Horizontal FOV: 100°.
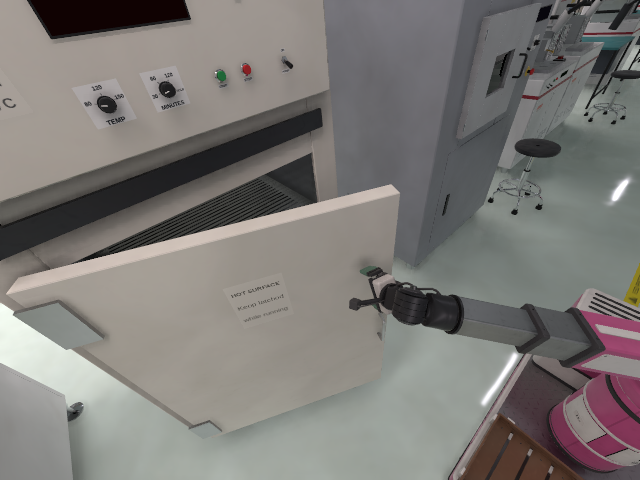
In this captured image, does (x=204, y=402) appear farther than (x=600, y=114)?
No

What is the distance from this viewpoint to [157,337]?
0.76m

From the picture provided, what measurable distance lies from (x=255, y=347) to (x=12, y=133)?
78.5 cm

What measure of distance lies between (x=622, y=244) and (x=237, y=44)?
9.957 ft

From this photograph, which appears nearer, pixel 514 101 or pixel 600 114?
pixel 514 101

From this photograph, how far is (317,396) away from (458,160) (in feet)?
5.23

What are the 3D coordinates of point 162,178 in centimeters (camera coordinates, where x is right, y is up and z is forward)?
(-40.0, 15.6, 68.4)

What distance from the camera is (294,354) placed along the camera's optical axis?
1027 mm

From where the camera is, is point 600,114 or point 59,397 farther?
point 600,114

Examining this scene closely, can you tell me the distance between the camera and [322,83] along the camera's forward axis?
845 mm

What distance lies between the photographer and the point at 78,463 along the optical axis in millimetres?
1428

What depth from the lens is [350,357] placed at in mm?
1178

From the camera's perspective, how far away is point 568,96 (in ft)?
10.86

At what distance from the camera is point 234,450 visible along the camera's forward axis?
1.40 m

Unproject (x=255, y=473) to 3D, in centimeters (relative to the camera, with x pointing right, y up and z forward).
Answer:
(-31.6, -114.5, 131.9)

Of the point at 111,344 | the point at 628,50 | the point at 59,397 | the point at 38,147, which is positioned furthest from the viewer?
the point at 628,50

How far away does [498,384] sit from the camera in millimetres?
1495

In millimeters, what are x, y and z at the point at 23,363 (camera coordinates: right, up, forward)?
(-2103, -876, 1909)

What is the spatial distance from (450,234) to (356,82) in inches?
56.37

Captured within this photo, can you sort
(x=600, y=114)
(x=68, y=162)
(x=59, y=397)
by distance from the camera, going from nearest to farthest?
(x=68, y=162) < (x=59, y=397) < (x=600, y=114)

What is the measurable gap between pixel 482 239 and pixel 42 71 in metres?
2.68

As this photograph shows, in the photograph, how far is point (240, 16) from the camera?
2.039 ft

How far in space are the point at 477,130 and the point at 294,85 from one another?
141.1cm
